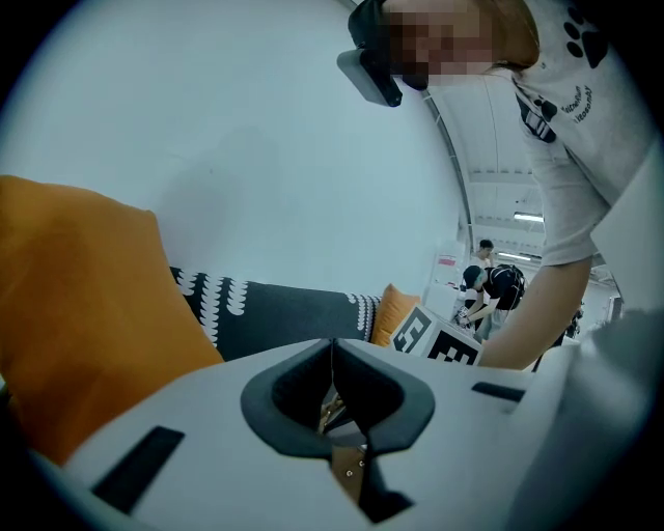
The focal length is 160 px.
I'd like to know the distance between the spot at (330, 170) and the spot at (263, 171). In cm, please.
31.4 centimeters

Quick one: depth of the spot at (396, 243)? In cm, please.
109.5 centimeters

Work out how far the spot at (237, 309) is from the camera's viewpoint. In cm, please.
38.9 centimeters

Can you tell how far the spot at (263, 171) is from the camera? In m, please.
0.486 meters

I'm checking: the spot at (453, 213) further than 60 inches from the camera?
Yes

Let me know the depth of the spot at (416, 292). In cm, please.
148.4 centimeters

